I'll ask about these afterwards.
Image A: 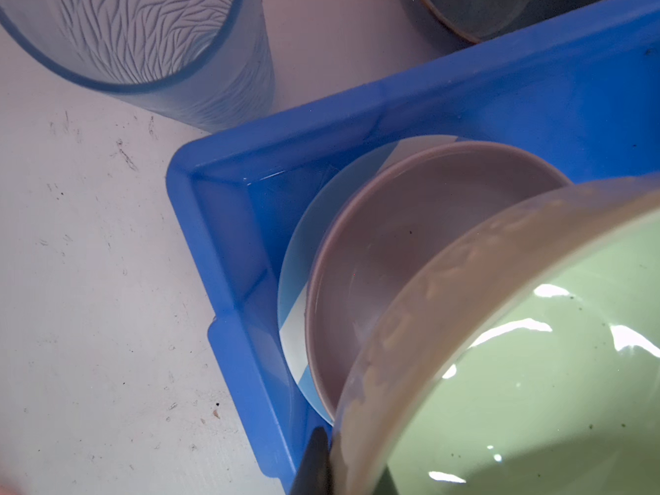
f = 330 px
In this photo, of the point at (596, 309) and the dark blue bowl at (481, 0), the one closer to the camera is the point at (596, 309).
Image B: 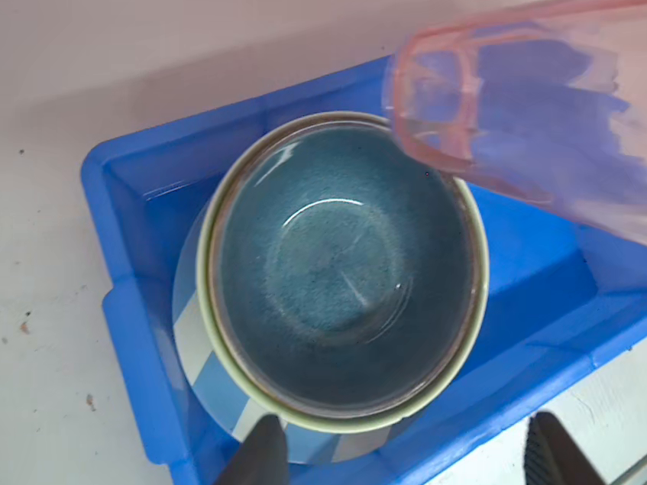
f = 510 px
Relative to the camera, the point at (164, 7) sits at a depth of 431 millimeters.
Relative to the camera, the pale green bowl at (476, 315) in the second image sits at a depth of 276 millimeters.
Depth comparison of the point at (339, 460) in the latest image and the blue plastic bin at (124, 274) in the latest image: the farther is the point at (339, 460) in the latest image.
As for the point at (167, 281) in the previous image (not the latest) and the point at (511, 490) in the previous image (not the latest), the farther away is the point at (167, 281) in the previous image (not the latest).
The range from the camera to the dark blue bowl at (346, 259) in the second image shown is 327 millimeters.
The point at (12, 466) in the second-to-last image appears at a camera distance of 276 millimeters.
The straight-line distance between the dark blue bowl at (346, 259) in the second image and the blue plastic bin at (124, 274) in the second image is 123 millimeters.
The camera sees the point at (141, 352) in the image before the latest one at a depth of 266 millimeters.
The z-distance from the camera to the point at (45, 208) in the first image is 249 millimeters.
